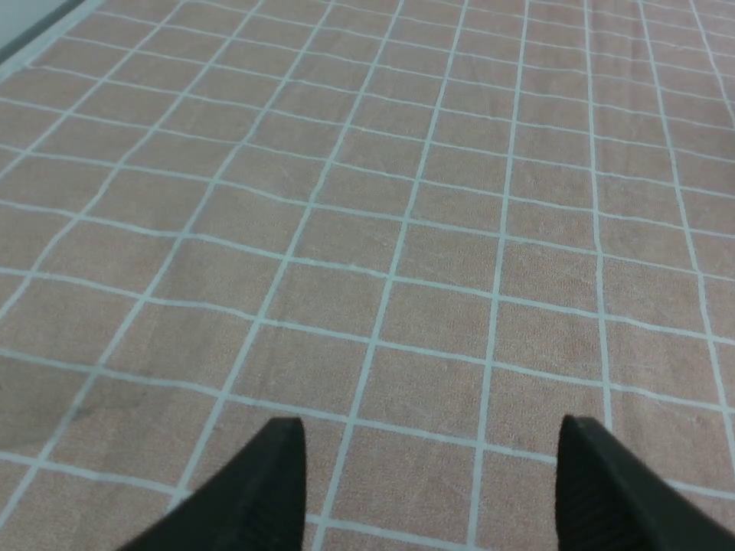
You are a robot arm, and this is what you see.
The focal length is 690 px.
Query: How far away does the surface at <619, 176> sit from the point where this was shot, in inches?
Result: about 14.5 in
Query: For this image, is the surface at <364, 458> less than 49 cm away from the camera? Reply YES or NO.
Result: YES
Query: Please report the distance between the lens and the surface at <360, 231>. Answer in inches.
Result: about 12.3 in
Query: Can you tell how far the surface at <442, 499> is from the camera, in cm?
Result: about 21.9 cm
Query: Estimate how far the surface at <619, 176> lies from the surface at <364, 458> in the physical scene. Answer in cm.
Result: about 22.7 cm
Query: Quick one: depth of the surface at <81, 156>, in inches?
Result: about 13.2 in
